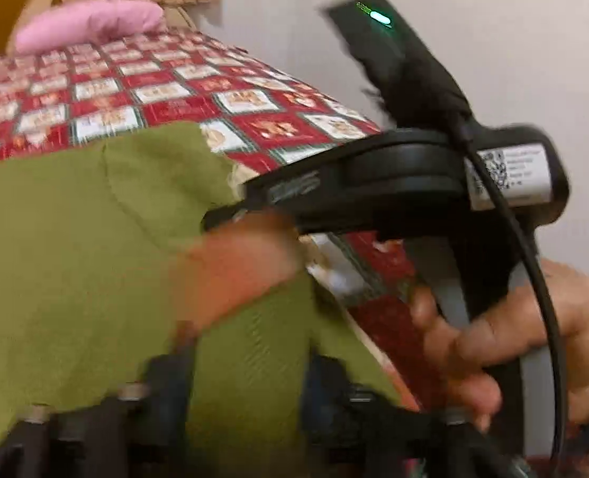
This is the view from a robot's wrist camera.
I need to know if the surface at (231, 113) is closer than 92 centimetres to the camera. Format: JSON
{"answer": true}

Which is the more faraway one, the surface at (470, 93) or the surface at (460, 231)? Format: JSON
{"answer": "surface at (470, 93)"}

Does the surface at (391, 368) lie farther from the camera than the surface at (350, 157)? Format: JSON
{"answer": true}

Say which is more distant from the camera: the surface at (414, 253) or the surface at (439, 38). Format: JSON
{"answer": "surface at (439, 38)"}

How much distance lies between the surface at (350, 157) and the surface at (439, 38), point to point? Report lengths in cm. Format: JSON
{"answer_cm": 136.9}

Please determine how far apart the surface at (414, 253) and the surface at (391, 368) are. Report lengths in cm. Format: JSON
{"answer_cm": 8.3}

